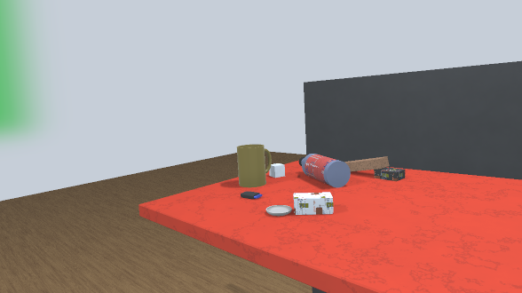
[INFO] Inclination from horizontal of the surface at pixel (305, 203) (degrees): 90
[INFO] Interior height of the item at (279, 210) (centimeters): 0.6
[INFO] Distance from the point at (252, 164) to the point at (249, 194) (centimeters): 11.7
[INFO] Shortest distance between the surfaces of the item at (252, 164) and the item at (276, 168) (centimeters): 1.9
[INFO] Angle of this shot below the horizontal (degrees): 8
